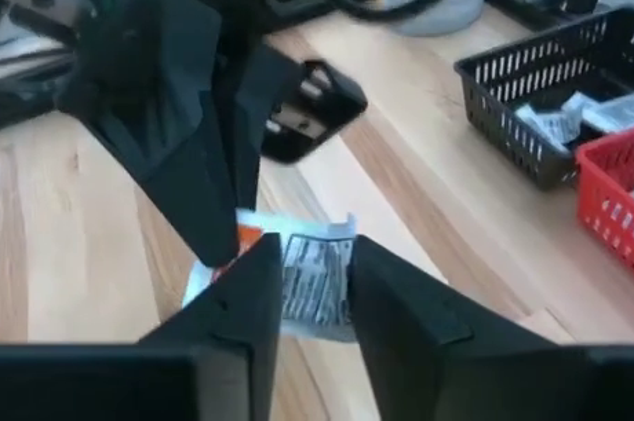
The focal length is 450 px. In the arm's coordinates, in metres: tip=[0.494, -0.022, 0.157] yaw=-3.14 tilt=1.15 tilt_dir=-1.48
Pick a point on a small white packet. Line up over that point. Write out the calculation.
Small white packet: pixel (313, 270)
Where the gripper would land: (317, 250)
Offset right in the picture ≈ -0.001 m
Offset up in the picture ≈ -0.006 m
Picture right, in the arm's axes = (cos(yaw), sin(yaw)) = (cos(-3.14), sin(-3.14)) = (-1.000, -0.002)
Picture up, in the arm's axes = (-sin(yaw), cos(yaw)) = (0.002, -1.000)
Move = offset right · picture right + offset up · picture up = -0.001 · (-1.000, -0.002) + (-0.006) · (0.002, -1.000) = (0.001, 0.006) m
Target = tip + move = (0.494, -0.022) + (0.001, 0.006) = (0.495, -0.016) m
Length of the move = √(0.001² + 0.006²) = 0.006 m
Lined up before moving (within 0.02 m)? 0.006 < 0.02, so yes
